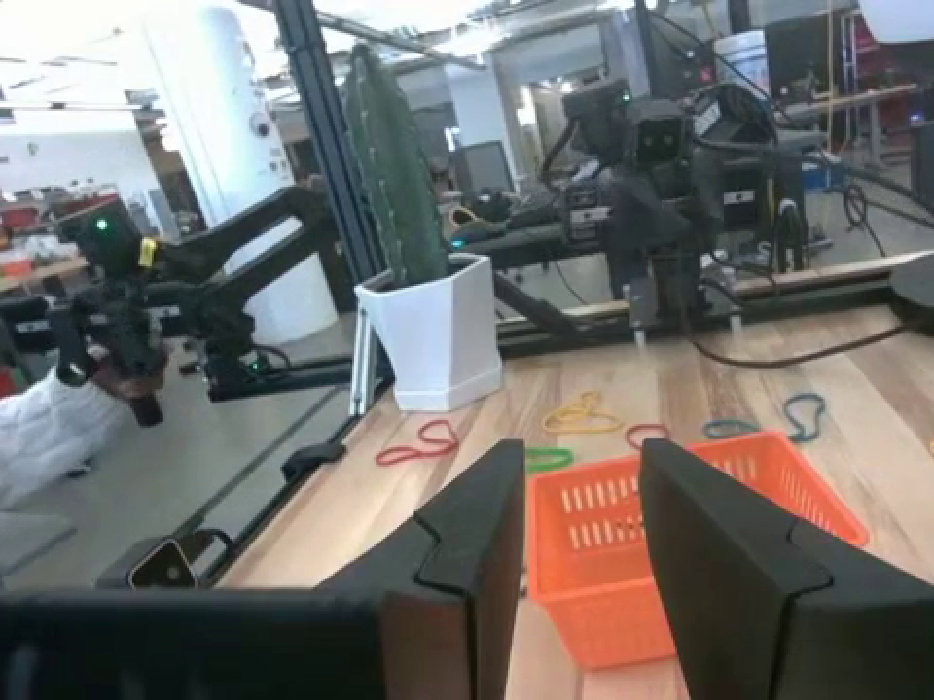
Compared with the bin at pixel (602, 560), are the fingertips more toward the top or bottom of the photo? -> Top.
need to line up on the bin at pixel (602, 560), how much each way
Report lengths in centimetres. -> 3.6 centimetres to the right / 19.4 centimetres down.
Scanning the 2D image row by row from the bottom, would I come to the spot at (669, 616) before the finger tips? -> Yes.
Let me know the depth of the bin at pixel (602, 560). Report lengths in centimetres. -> 38.0 centimetres.
